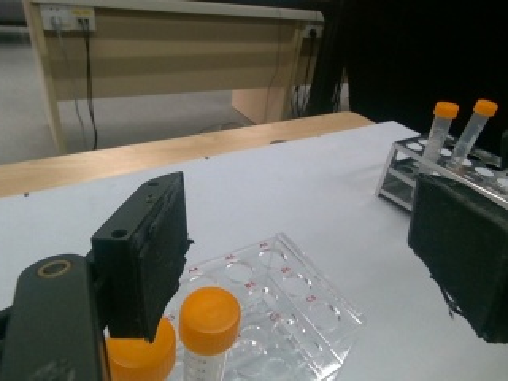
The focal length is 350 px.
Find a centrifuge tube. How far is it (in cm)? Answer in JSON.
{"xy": [486, 107], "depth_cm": 36.8}
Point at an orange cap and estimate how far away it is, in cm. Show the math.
Location: (210, 307)
Opposite edges: (210, 288), (210, 354)
Apparent size = 354 - 288 = 66 px
True size: about 2.2 cm
Distance = focal length * true size / apparent size = 350 * 2.2 / 66 = 11.7 cm
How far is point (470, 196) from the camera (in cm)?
8.6
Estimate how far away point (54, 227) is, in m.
0.303
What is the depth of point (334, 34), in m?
1.430
